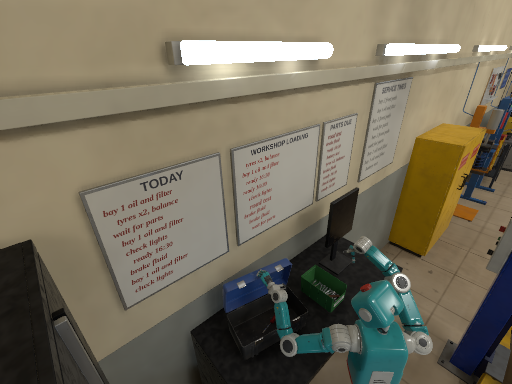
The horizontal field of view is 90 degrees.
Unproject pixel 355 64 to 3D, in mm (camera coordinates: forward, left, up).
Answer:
(1633, -631, 808)

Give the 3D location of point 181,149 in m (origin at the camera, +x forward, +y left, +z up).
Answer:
(1.032, 0.298, 0.170)

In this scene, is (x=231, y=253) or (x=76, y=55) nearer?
(x=76, y=55)

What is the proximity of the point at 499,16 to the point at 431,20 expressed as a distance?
2.468m

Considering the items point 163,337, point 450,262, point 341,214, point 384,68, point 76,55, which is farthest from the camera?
point 450,262

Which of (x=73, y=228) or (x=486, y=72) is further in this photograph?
(x=486, y=72)

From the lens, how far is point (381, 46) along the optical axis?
1.705 metres

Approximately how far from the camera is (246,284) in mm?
1414

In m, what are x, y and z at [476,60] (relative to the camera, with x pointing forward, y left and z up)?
(3.248, -2.780, 1.658)

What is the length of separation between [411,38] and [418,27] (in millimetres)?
117

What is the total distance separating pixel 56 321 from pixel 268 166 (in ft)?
3.463

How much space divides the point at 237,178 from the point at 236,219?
23.3 cm

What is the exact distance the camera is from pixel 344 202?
161.7cm

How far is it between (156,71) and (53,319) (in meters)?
0.762

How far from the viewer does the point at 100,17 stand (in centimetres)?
72.9

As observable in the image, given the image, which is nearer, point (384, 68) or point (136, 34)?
point (136, 34)

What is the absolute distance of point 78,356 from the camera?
607 millimetres

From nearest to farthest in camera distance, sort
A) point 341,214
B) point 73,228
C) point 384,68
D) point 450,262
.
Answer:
point 73,228
point 341,214
point 384,68
point 450,262

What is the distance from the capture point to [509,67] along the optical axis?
208.61 inches

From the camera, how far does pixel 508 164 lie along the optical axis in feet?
18.159

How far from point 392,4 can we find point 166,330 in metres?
2.383

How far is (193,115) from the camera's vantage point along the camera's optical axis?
3.336ft

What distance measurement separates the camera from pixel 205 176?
1135 mm
